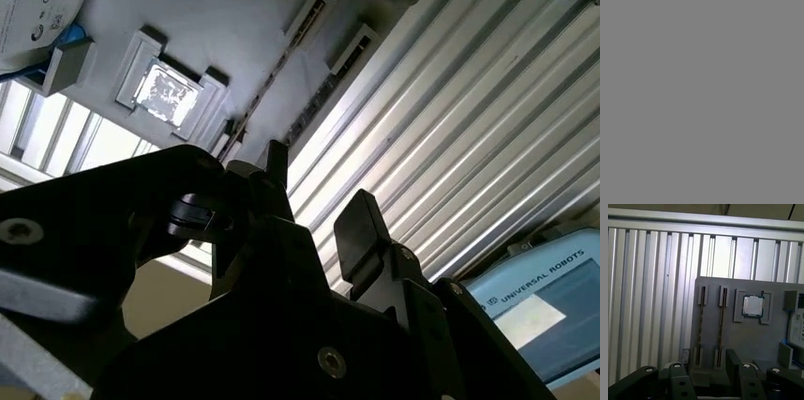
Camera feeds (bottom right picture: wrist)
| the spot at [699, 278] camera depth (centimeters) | 28.9 |
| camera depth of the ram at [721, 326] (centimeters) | 28.9 |
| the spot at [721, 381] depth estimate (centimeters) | 29.5 |
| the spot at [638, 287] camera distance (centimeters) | 29.4 |
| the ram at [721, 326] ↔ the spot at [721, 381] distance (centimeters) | 10.1 |
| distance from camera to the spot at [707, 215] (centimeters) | 29.2 |
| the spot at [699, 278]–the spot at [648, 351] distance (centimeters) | 16.8 |
